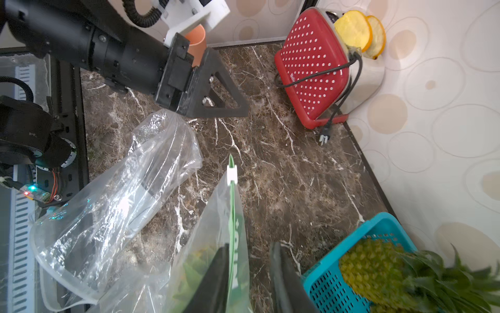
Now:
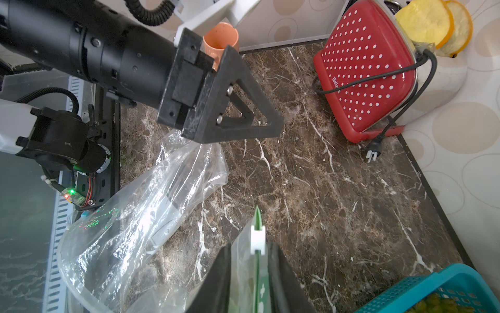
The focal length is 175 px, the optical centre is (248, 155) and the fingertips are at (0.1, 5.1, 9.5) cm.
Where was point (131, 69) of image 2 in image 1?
[131, 61]
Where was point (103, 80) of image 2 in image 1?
[104, 69]
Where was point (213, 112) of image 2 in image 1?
[200, 95]
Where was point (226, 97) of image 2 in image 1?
[209, 84]
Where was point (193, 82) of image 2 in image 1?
[183, 72]
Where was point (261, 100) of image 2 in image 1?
[233, 88]
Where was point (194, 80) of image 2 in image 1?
[184, 71]
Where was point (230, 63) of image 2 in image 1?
[211, 59]
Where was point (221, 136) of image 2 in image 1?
[205, 113]
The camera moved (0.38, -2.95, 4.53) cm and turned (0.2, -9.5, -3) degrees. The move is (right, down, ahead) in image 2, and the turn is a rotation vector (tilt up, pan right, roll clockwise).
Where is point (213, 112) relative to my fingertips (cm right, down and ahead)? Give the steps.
In image 1: (200, 95)
Lens distortion: small, but non-square pixels can throw off triangulation
Depth by eye ≈ 12.7 cm
Right of the camera ≈ -2.5 cm
Down from the camera ≈ -2.9 cm
From the fingertips = (right, down, depth) − fingertips = (-2.5, -2.9, 12.7) − (0.1, 5.1, 9.5) = (-2.6, -8.0, 3.2) cm
Would closing now pinch that exact spot? no
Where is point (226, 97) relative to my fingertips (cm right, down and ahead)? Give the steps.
In image 1: (209, 84)
Lens distortion: small, but non-square pixels can throw off triangulation
Depth by eye ≈ 13.0 cm
Right of the camera ≈ -1.6 cm
Down from the camera ≈ -4.0 cm
From the fingertips = (right, down, depth) − fingertips = (-1.6, -4.0, 13.0) − (0.1, 5.1, 9.5) = (-1.7, -9.1, 3.5) cm
Would closing now pinch that exact spot? no
